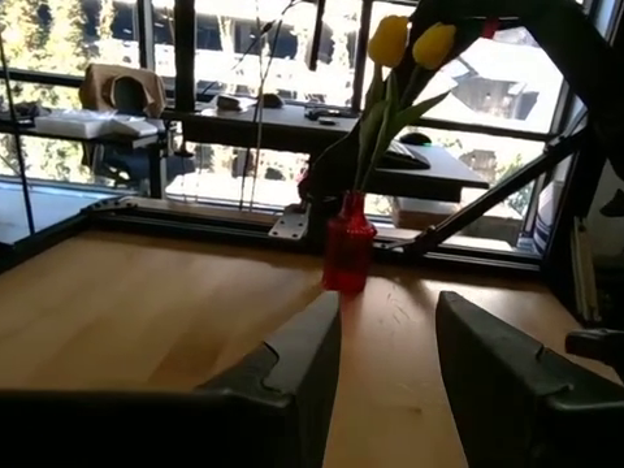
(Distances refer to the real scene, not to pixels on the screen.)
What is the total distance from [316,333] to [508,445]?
0.037 meters

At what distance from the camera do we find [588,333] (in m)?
0.342

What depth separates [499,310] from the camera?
0.529 meters

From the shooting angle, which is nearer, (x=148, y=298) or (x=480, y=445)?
(x=480, y=445)

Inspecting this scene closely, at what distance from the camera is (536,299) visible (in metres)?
0.566

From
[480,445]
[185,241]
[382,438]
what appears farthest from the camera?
[185,241]

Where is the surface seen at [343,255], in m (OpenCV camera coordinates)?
(0.042, 0.028, 0.539)

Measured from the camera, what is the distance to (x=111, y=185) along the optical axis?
3.035 m

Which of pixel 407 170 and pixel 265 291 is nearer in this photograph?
pixel 265 291

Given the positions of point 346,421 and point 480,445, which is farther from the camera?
point 346,421

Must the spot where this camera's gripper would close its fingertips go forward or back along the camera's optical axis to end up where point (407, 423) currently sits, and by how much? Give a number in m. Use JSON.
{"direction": "forward", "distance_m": 0.230}

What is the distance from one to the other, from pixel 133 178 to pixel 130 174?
1.15 inches

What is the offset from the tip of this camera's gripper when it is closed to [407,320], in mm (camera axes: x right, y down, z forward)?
(93, 82, 380)

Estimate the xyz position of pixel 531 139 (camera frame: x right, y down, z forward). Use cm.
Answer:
(169.8, -73.2, 311.2)

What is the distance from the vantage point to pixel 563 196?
22.83 inches

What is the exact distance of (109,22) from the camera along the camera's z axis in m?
3.077

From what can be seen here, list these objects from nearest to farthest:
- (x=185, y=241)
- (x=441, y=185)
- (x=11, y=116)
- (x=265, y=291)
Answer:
(x=265, y=291)
(x=185, y=241)
(x=441, y=185)
(x=11, y=116)

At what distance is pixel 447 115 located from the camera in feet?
10.348

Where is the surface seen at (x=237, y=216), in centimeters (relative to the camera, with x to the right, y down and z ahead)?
(-12.4, -2.9, 72.5)

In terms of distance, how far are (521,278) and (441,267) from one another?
0.424 feet

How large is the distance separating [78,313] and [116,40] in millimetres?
3235

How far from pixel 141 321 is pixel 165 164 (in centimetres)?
186.0

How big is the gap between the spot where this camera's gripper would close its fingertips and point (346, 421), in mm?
264

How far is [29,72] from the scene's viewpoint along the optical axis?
3.212 meters

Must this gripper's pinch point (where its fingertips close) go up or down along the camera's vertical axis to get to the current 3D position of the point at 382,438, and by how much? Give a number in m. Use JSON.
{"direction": "down", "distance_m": 0.140}

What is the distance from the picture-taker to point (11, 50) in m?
3.171

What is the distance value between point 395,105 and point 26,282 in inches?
18.40
